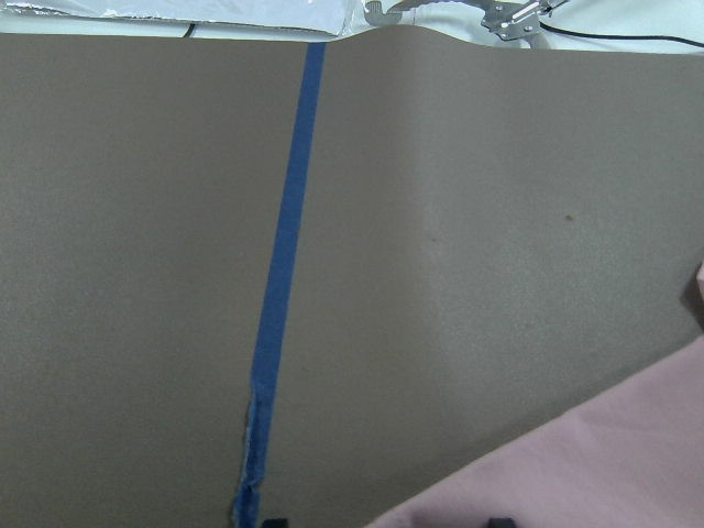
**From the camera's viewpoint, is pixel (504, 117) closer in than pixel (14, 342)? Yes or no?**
No.

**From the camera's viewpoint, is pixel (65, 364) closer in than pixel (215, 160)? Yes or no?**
Yes.

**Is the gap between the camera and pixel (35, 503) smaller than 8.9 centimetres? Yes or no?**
No.

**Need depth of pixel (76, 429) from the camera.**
About 17.7 centimetres from the camera.

